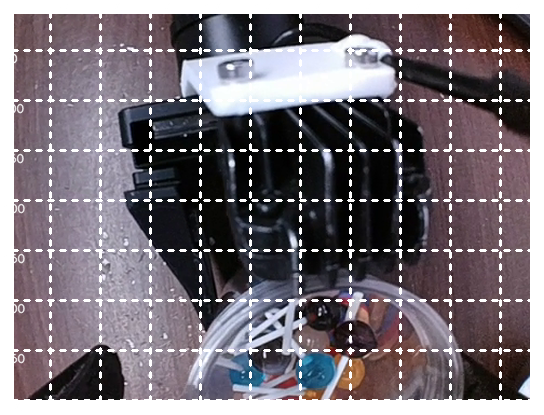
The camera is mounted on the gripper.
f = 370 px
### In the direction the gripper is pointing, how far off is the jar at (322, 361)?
Roughly 0.016 meters ahead of the tips.

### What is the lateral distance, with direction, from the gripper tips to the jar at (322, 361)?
Maybe 0.018 meters right.

